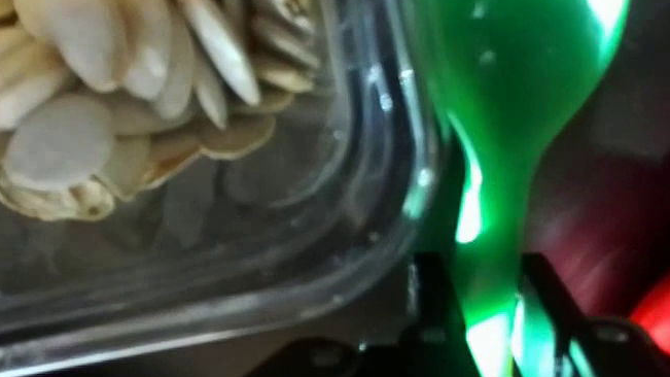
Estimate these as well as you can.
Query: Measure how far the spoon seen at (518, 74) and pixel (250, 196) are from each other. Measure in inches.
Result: 2.1 inches
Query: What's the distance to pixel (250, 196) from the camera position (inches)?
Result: 4.7 inches
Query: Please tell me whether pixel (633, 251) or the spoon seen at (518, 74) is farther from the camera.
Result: pixel (633, 251)
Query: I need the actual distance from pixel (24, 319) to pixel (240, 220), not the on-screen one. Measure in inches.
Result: 1.4 inches
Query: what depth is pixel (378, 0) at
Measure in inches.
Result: 5.9 inches
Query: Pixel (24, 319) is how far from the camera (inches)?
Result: 4.6 inches
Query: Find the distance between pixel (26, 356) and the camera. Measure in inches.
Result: 4.5 inches
